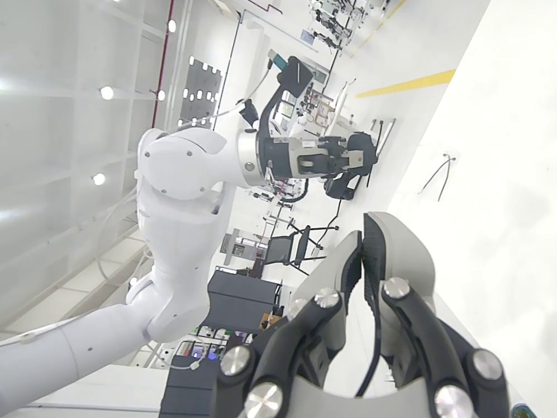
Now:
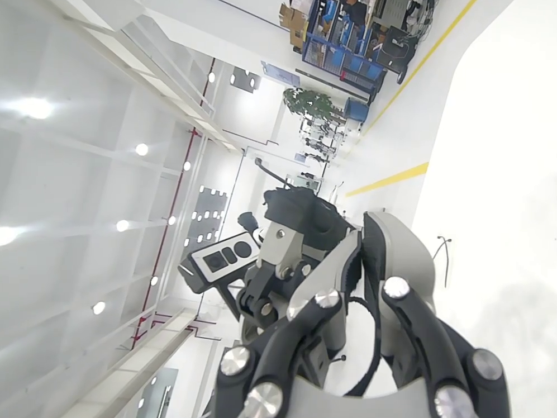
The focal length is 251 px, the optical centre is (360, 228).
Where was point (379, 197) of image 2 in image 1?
[392, 103]
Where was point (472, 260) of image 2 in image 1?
[469, 179]
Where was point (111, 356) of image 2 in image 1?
[120, 225]
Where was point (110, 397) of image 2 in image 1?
[125, 258]
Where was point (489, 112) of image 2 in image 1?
[540, 12]
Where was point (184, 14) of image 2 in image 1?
out of view
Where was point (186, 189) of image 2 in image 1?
[174, 58]
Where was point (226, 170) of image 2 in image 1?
[219, 40]
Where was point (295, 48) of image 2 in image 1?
out of view
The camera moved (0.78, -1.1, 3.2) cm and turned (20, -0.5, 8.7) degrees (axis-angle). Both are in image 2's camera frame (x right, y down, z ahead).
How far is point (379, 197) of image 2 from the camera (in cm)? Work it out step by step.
Match in image 1: (392, 103)
Lens distortion: small
With the camera's turn undone = (392, 103) rotated by (-20, 0.5, -8.7) degrees = (380, 196)
Shift in x = 380 − 379 = 1 px, too small to triangulate
Depth by eye ≈ 315.9 cm
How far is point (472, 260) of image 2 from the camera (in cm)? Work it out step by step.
Match in image 1: (469, 179)
Lens distortion: small
With the camera's turn undone = (469, 179) rotated by (-20, 0.5, -8.7) degrees = (468, 251)
Shift in y = 251 − 260 = -9 px, too small to triangulate
Depth by eye ≈ 33.5 cm
